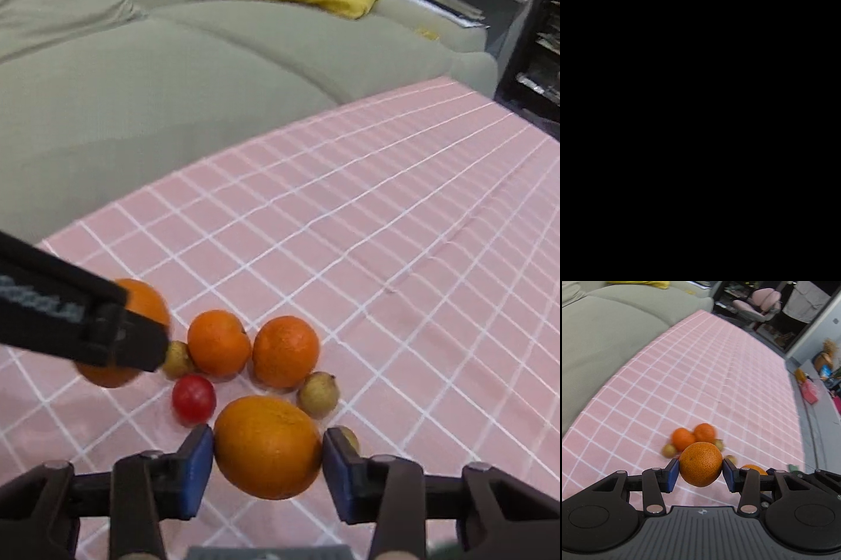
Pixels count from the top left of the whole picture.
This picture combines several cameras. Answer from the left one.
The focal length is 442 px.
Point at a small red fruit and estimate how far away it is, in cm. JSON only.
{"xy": [192, 399], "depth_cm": 26.5}
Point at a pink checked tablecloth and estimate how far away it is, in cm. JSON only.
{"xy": [452, 265], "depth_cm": 40.5}
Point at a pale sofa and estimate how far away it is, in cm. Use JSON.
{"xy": [87, 73], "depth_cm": 54.6}
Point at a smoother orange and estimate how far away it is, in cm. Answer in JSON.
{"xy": [267, 447], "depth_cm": 13.0}
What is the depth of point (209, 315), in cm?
28.4
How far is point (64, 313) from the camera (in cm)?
9.6
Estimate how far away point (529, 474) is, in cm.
28.5
